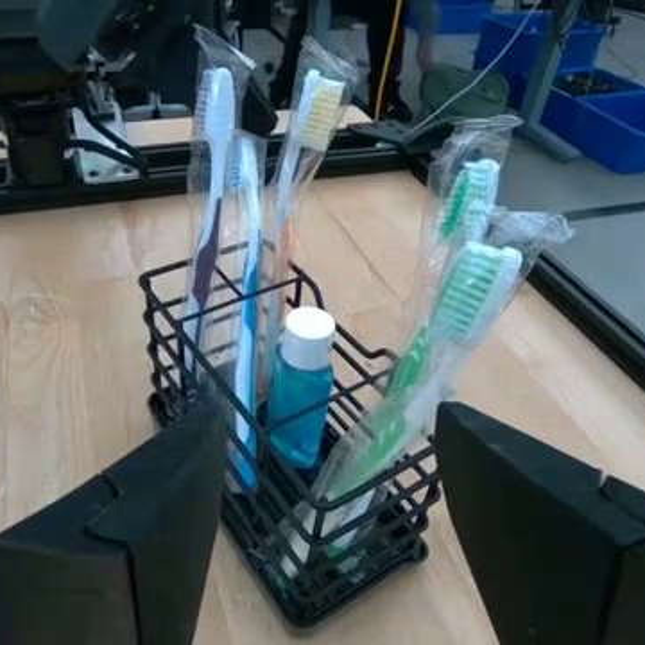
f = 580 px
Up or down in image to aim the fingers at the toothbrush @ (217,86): up
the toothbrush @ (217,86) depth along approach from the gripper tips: 6 in
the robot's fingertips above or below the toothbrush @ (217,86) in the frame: below
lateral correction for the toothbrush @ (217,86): left
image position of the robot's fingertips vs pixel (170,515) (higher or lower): higher
